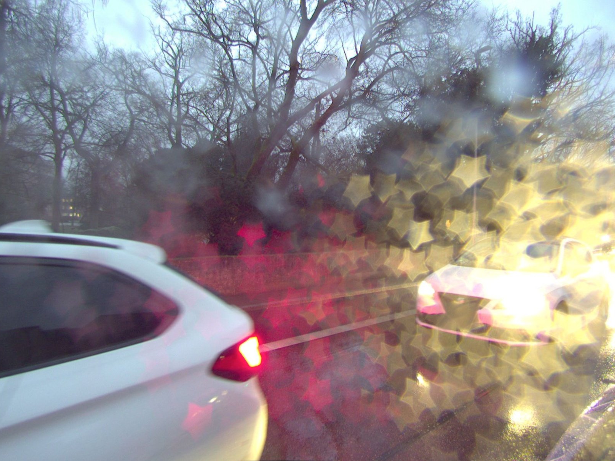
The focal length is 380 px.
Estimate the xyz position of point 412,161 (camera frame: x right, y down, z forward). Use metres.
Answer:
(4.09, -2.58, 15.08)

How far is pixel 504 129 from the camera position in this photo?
1837cm

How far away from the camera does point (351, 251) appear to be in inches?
406

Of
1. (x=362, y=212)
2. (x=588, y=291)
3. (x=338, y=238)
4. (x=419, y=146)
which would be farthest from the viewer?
(x=419, y=146)

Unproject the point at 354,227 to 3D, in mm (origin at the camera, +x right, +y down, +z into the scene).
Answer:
(1484, -94, 12223)

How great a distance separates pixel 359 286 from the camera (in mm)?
9523

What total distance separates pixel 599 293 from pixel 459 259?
2.04 metres

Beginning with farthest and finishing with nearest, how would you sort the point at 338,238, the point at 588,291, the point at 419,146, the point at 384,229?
1. the point at 419,146
2. the point at 384,229
3. the point at 338,238
4. the point at 588,291

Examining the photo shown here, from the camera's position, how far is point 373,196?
49.9ft

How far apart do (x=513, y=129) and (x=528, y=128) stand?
43.0 inches

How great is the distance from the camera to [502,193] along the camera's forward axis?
19.3 metres

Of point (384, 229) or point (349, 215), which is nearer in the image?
point (349, 215)

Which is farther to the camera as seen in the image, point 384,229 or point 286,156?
point 384,229

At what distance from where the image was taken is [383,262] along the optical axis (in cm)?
1129

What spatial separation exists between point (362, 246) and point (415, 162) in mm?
4202

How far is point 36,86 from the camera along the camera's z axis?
127 centimetres

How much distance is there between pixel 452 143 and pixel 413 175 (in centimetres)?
362

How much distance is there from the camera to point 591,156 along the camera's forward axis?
30.6 m

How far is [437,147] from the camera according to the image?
51.8 feet

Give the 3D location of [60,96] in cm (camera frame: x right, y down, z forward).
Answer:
(-94, -49, 139)

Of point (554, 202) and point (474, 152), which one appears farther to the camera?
point (554, 202)

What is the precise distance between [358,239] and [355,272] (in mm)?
2195

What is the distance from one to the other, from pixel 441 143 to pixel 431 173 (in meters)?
1.57
